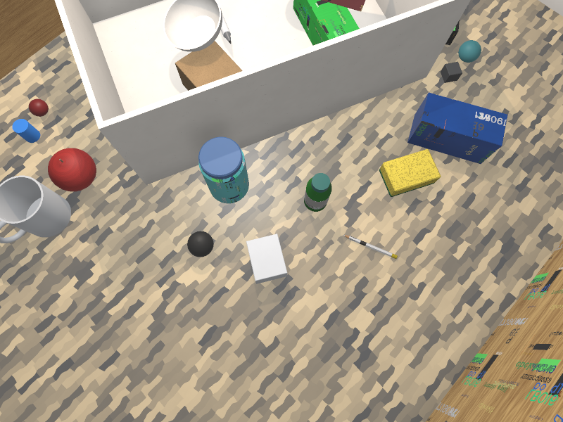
### Guess how far the point at (186, 84) is from the lens. Use mm.
815

### What's the depth to the pencil @ (371, 246) in mm?
749

### Camera-to-ball @ (469, 50) range in mm?
834

### Say how far the bowl @ (193, 24) is from the pencil @ (371, 246). Use mm.
537

